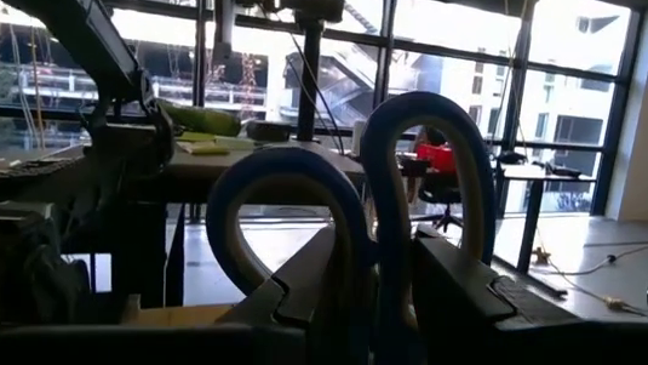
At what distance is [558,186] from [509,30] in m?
1.77

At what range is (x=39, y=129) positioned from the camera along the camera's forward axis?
2.87 m

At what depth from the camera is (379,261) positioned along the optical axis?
9.7 centimetres

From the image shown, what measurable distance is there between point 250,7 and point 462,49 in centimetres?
326.7

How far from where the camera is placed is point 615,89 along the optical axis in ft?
13.65

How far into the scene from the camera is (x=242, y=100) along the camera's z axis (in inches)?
125.59

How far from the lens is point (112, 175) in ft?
1.43

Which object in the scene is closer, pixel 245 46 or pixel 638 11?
pixel 245 46

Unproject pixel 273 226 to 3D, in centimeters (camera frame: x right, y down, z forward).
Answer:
(-43.2, 37.1, 341.2)

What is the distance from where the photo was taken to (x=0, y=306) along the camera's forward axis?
251 mm

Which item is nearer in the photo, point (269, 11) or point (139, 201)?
point (139, 201)

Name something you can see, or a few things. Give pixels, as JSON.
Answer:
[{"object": "blue-handled scissors", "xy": [305, 194]}]

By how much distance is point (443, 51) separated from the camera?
11.687 feet

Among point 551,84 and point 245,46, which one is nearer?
point 245,46

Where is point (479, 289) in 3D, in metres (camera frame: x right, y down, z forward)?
(0.028, 0.019, 0.070)

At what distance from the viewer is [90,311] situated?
15.02 inches

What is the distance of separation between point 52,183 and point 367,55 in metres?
3.27

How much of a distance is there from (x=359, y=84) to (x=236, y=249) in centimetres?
343.5
